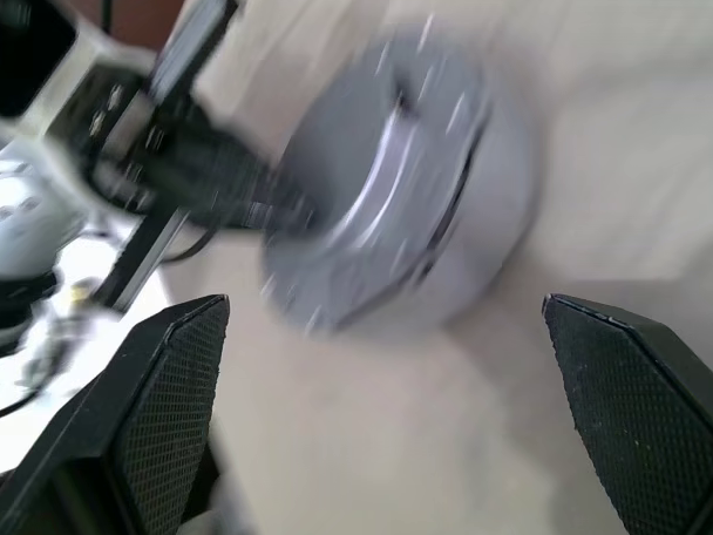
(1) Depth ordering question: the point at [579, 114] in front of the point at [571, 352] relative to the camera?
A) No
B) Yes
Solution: A
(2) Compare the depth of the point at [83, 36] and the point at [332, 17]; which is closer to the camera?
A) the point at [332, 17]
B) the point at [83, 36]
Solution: B
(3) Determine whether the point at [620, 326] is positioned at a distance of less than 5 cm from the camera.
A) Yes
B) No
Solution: B
